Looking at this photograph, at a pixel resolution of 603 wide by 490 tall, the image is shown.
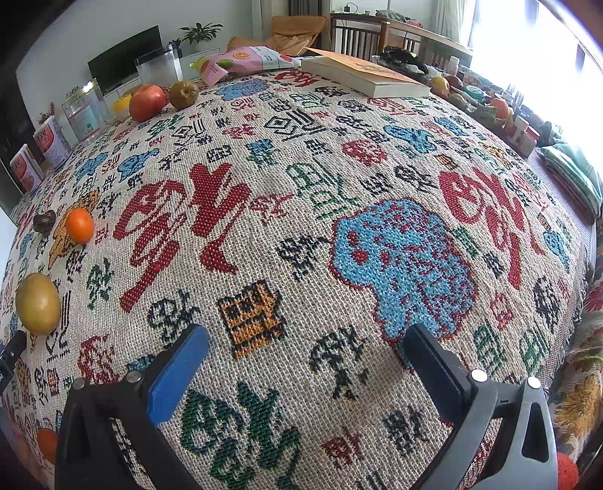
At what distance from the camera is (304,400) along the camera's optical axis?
0.09 m

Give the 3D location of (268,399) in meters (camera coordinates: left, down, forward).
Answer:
(0.017, 0.066, 0.094)

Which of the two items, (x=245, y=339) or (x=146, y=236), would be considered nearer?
(x=245, y=339)

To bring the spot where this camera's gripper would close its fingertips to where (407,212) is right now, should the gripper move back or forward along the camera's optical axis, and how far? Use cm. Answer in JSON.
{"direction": "forward", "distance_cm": 2.2}

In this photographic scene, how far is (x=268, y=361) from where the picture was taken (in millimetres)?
104

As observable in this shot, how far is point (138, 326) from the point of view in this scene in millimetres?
109

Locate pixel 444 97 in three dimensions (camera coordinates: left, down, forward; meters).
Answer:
(-0.363, -0.423, 0.412)

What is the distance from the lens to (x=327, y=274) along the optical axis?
0.13m

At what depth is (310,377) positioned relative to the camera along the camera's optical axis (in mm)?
100

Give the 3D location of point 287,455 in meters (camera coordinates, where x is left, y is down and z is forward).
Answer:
(0.008, 0.091, 0.079)

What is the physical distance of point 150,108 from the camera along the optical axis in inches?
9.89

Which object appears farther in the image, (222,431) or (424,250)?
(424,250)

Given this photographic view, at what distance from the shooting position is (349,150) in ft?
0.62

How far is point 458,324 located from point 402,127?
218 millimetres

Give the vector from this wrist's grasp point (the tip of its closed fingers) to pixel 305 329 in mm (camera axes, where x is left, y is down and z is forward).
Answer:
(1, -2, -17)

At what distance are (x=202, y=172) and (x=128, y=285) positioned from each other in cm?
11.1

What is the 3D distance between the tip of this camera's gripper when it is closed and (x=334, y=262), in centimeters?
3.8

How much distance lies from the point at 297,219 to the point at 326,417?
0.12 metres

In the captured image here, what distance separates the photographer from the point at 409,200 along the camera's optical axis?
15.7 centimetres

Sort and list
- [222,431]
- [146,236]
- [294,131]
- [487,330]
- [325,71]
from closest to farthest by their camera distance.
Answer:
[222,431] < [487,330] < [146,236] < [294,131] < [325,71]

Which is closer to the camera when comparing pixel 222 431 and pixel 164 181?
pixel 222 431

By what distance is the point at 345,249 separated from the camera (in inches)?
5.35

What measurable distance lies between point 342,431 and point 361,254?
9.7 cm

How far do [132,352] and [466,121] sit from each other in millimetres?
487

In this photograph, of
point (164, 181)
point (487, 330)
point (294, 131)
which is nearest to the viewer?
point (487, 330)

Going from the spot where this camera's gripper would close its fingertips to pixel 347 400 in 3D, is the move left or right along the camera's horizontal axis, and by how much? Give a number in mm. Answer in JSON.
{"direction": "right", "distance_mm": 19}

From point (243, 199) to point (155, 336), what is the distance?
108 mm
